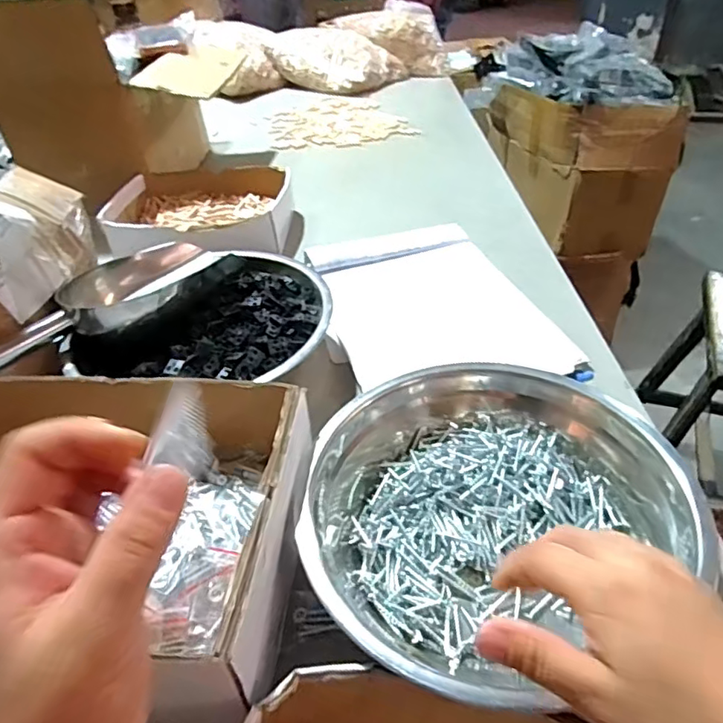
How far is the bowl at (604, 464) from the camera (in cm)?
40.1
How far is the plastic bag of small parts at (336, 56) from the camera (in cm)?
139.9
